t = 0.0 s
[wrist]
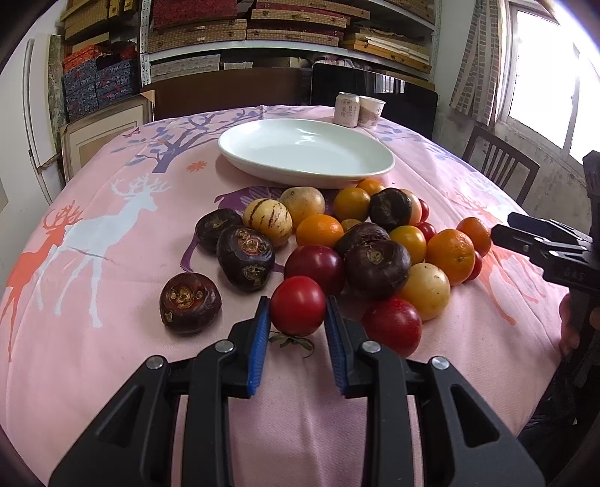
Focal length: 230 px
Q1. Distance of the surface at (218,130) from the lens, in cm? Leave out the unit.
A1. 44.2

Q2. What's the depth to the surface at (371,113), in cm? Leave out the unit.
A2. 50.9

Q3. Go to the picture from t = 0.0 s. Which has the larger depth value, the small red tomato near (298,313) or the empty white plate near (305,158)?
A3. empty white plate

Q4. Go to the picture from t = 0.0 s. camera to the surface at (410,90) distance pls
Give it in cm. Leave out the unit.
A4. 113.0

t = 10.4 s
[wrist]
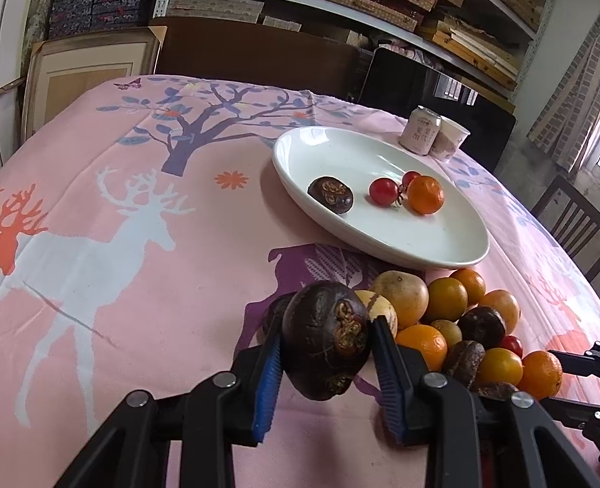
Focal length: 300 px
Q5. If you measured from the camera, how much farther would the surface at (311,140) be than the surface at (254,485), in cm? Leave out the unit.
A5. 25.2

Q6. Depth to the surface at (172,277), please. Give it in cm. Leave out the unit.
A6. 18.1

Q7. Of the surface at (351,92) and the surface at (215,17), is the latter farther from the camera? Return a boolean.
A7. false

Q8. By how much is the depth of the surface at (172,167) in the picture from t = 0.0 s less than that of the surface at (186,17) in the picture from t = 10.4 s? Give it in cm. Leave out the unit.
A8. 54.2

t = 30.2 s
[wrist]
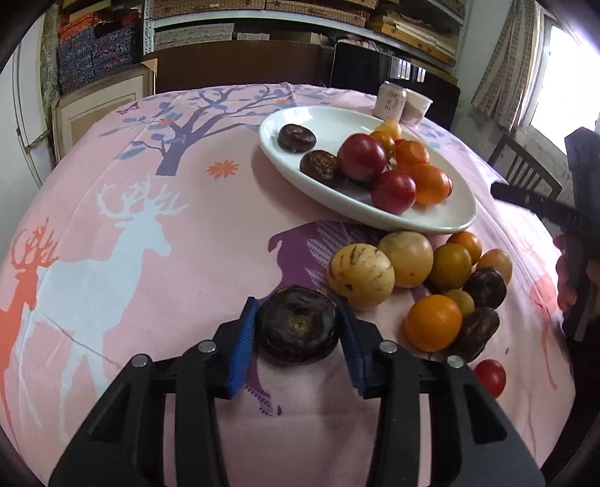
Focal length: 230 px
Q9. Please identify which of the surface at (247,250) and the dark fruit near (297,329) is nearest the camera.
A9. dark fruit near (297,329)

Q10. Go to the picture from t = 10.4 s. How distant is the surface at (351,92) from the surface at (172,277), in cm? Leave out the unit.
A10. 125.4

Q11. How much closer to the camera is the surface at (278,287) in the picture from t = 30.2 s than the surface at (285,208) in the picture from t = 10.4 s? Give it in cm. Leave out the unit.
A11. 12.5

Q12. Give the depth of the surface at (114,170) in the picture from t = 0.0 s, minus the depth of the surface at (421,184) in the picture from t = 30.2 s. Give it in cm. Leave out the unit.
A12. 10.2

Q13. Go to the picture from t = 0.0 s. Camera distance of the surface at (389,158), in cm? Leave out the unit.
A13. 30.0

